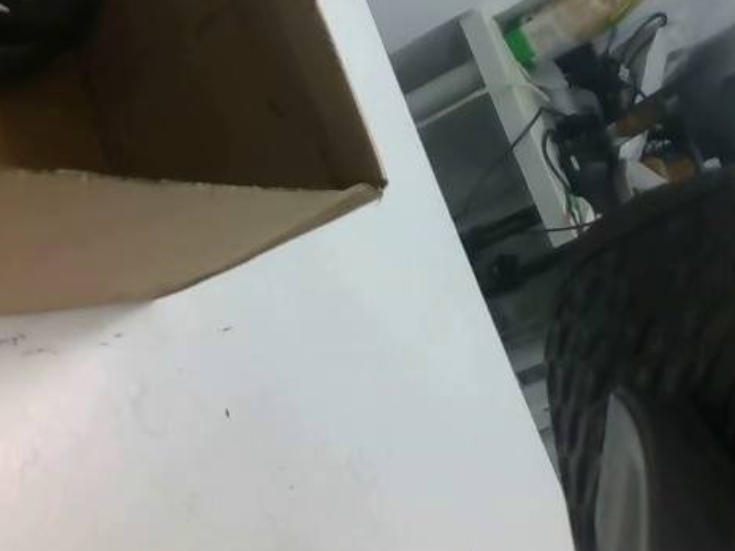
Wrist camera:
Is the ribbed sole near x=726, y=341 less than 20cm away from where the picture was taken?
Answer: yep
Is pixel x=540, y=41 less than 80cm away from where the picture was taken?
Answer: nope
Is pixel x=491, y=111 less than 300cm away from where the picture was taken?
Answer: yep
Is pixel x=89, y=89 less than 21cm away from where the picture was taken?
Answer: nope
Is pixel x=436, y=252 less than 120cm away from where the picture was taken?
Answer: yep
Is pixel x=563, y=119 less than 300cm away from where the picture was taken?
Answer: yep
